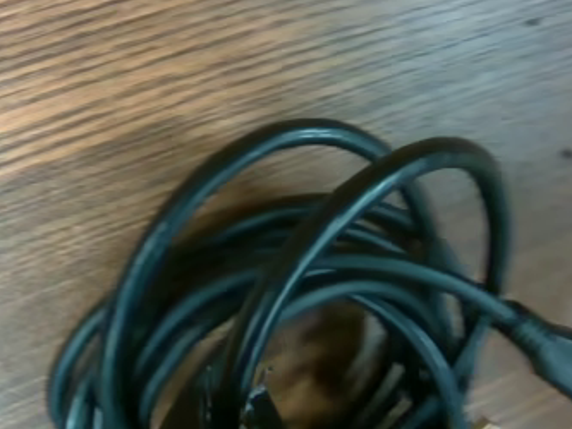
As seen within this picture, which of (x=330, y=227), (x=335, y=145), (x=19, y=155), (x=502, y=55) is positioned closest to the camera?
(x=330, y=227)

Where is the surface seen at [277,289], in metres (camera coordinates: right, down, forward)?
(-0.002, 0.013, 0.097)

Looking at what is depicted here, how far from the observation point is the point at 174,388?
0.159 m

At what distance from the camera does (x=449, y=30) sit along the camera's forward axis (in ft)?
0.545

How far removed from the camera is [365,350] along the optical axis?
0.183 m

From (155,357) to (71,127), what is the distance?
0.200 feet

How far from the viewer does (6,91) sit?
12.5 centimetres

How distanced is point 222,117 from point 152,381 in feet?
0.230

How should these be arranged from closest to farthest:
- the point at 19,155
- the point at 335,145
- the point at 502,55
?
the point at 19,155 < the point at 335,145 < the point at 502,55

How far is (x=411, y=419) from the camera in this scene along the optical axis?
0.159m

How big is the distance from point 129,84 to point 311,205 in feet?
0.190

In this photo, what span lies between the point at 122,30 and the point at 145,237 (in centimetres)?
5.1

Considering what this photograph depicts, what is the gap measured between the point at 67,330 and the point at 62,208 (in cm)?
3.4

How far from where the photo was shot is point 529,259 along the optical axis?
0.666 feet

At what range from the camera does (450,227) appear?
0.186m

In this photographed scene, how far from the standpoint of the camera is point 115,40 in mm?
132

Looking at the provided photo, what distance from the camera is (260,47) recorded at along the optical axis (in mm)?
146

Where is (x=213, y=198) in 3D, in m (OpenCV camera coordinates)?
(-0.020, -0.004, 0.151)

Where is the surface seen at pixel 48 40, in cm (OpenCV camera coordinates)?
(-5.6, -4.1, 12.6)

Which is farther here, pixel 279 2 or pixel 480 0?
pixel 480 0

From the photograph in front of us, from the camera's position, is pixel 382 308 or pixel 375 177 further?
pixel 382 308

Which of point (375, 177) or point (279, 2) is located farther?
point (279, 2)

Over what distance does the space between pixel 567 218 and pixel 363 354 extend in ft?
0.287
